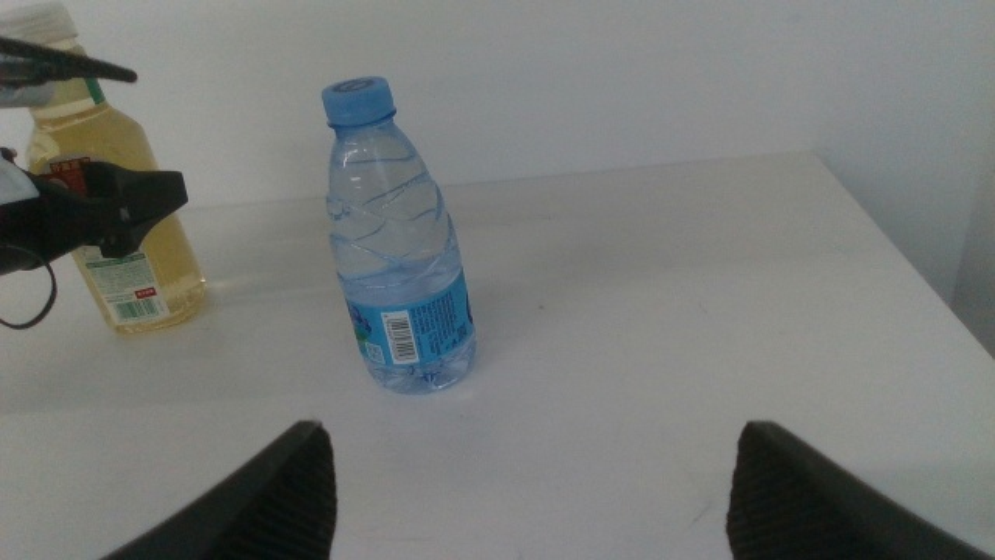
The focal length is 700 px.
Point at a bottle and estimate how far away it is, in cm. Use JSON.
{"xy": [398, 263], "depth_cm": 34.4}
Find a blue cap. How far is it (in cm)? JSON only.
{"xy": [358, 98], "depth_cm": 31.4}
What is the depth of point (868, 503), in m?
0.09
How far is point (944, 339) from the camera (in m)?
0.38
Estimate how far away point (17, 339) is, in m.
0.50
